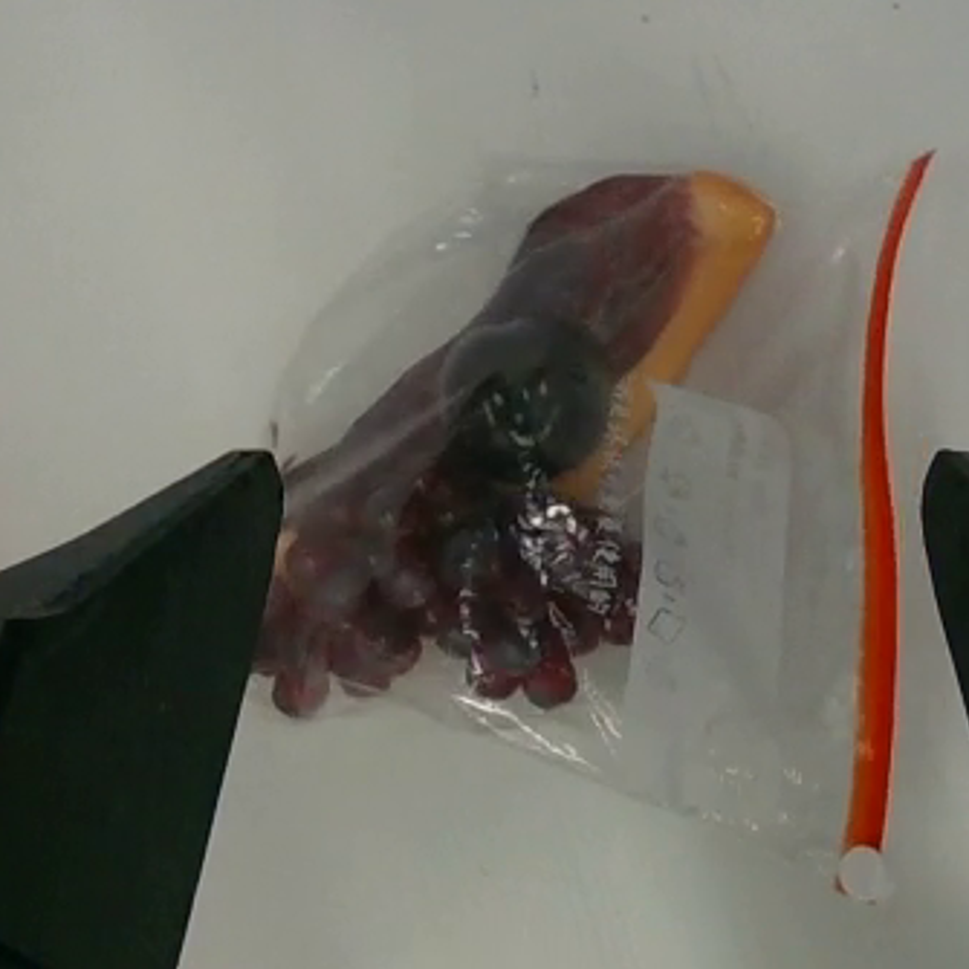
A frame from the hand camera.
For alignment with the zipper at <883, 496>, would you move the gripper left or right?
right
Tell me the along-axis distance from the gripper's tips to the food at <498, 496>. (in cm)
15.0 cm
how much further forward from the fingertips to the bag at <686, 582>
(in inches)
5.2 in
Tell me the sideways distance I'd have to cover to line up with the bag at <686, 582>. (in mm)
right by 32 mm
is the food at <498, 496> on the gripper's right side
nope
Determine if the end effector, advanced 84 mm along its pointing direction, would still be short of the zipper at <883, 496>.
yep
